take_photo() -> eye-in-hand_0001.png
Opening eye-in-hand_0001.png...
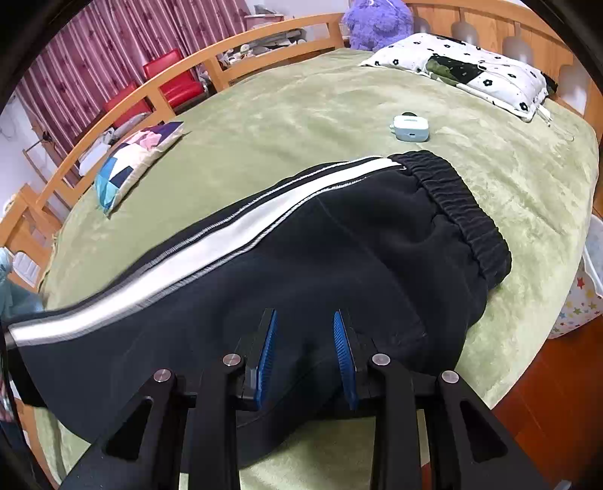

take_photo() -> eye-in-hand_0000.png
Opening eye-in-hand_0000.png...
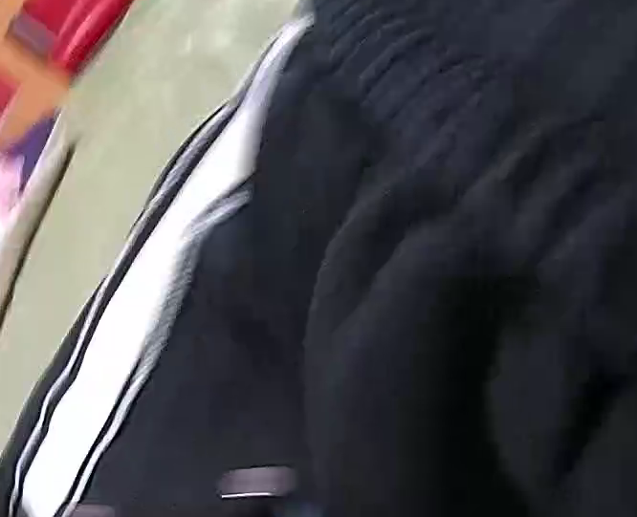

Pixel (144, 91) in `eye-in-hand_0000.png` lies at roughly 50.9 cm from the camera.
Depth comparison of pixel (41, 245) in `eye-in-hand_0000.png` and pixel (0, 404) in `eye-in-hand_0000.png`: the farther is pixel (41, 245) in `eye-in-hand_0000.png`.
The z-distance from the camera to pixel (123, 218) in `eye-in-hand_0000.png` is 36.4 cm.
